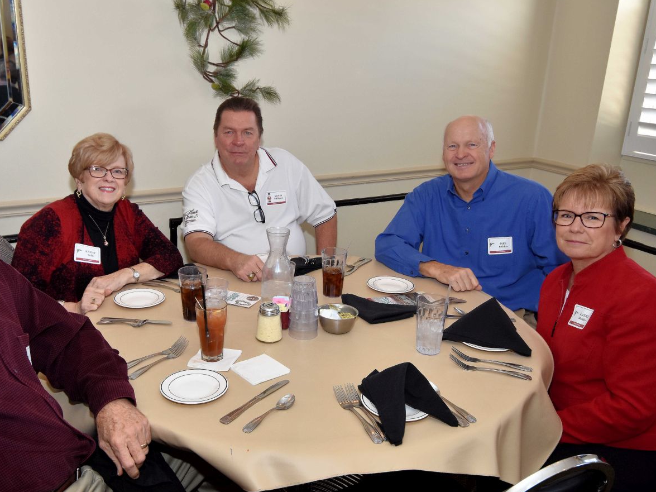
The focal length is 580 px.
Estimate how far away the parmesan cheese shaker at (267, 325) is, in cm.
176.6
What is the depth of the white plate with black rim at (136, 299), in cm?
212.1
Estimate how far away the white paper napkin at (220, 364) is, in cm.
165.5
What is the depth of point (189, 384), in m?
1.529
